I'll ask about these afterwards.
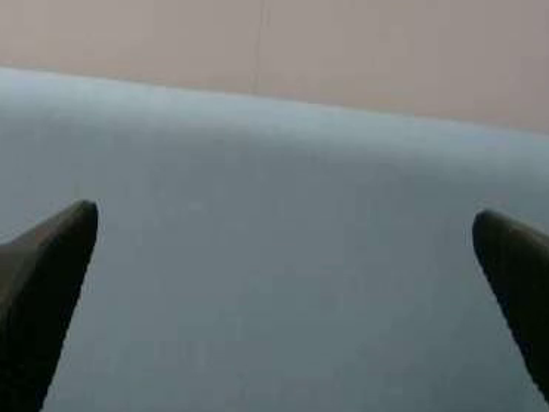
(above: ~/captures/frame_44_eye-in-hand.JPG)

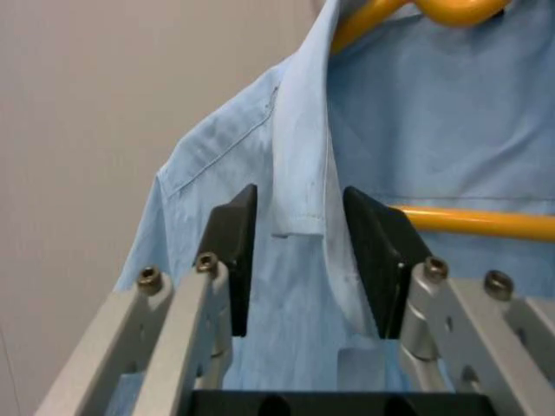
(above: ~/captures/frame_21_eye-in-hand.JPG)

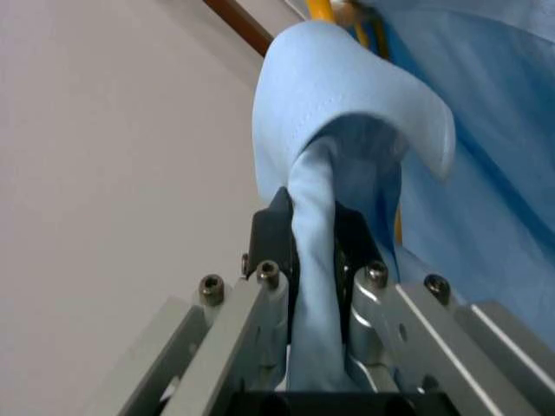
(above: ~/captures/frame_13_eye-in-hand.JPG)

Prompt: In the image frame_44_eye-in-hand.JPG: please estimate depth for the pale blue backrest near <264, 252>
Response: 35.7cm

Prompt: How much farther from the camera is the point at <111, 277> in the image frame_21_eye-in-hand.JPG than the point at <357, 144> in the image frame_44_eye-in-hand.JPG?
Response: 7.6cm

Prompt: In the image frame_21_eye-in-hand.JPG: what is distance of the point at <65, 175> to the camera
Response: 39.7cm

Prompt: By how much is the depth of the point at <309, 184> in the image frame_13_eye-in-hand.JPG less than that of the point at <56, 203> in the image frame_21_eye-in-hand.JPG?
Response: 27.0cm

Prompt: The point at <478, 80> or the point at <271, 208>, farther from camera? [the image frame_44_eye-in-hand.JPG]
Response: the point at <478, 80>

